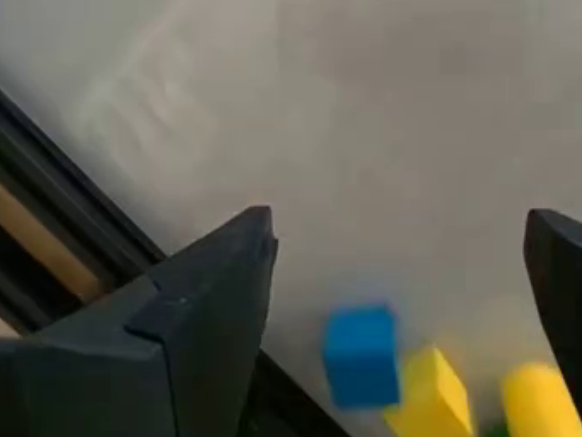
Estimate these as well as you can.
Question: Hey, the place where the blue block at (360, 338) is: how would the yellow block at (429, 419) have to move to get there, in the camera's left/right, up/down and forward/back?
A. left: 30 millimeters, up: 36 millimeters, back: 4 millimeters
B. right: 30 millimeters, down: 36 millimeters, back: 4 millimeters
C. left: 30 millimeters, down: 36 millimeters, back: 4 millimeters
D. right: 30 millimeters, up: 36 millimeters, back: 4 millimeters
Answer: A

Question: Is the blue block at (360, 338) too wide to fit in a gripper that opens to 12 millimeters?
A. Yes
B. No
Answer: A

